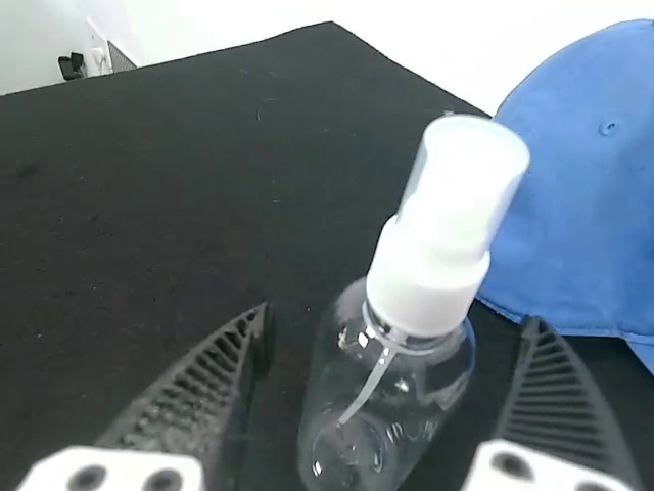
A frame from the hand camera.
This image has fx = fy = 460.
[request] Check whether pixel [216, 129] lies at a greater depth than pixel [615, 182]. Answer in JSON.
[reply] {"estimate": true}
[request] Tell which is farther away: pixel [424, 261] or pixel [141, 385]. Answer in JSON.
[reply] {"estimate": "pixel [141, 385]"}
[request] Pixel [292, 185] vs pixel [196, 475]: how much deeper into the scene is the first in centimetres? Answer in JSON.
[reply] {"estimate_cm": 20.3}
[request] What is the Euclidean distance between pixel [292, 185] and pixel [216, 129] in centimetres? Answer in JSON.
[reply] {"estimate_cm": 7.4}
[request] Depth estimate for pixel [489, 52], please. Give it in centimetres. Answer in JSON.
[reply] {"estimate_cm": 41.0}
